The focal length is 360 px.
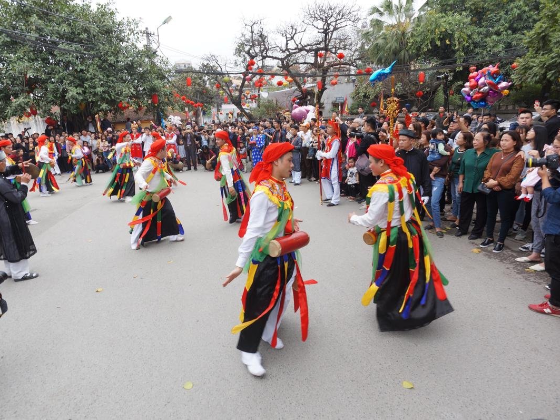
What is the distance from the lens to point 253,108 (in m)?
34.5

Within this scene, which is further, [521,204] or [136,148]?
[136,148]

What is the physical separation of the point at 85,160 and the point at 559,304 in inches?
490

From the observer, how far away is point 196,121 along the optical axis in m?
39.6

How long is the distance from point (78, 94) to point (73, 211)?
8.98 m

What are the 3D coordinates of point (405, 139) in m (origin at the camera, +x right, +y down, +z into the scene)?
(1.75, -0.98, 5.14)

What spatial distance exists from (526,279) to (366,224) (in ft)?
7.93

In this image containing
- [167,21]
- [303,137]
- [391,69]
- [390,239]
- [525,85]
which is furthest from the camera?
[167,21]

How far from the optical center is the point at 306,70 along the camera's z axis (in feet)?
85.5

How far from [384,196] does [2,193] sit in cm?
424

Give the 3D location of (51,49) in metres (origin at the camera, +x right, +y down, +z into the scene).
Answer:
(-9.64, -6.75, 15.16)

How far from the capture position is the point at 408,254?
10.2 feet

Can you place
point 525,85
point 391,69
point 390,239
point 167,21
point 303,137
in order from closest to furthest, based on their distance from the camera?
1. point 390,239
2. point 391,69
3. point 303,137
4. point 525,85
5. point 167,21

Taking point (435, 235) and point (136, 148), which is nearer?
point (435, 235)

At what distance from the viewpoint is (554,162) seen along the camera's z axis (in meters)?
3.13

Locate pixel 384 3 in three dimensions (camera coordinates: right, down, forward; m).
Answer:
(5.78, -11.40, 20.23)

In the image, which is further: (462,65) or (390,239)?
(462,65)

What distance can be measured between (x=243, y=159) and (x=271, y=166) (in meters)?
14.1

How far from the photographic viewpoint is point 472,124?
9.62 metres

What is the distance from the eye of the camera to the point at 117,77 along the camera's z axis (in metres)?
16.4

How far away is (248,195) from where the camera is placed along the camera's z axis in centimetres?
660

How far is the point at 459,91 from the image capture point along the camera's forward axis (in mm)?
20546

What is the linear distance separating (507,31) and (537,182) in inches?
683
